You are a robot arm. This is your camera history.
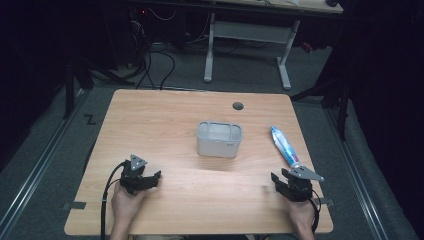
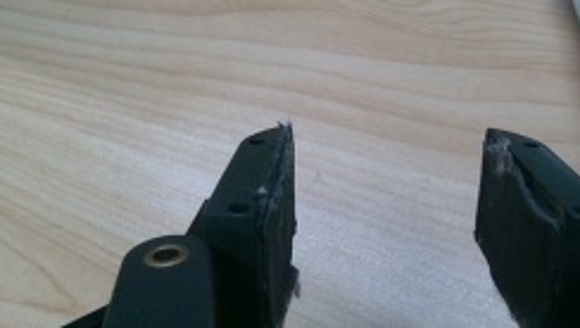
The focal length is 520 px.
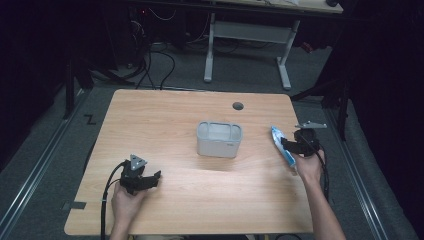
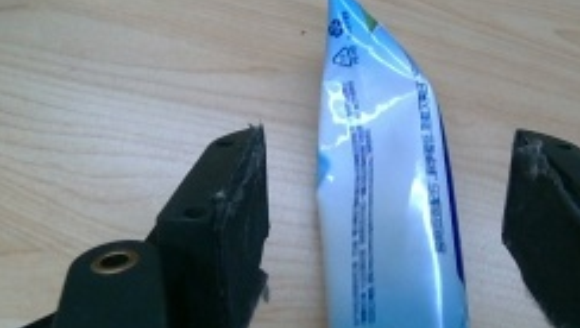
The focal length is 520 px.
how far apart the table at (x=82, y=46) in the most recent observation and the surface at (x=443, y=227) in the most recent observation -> 166 millimetres
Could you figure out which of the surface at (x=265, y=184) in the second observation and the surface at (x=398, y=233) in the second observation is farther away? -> the surface at (x=398, y=233) in the second observation
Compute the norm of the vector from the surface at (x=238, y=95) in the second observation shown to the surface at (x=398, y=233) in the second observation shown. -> 73 millimetres
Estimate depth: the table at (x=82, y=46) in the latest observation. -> 225 millimetres
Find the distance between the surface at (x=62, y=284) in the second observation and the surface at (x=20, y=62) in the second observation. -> 92 millimetres
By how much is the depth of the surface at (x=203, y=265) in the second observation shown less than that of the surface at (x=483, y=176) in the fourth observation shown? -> 126 millimetres
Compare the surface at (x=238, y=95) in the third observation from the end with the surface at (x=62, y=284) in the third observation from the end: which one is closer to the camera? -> the surface at (x=62, y=284) in the third observation from the end
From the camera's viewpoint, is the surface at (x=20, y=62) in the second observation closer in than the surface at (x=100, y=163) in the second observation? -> no
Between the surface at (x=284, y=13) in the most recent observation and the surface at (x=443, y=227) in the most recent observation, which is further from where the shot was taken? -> the surface at (x=284, y=13) in the most recent observation
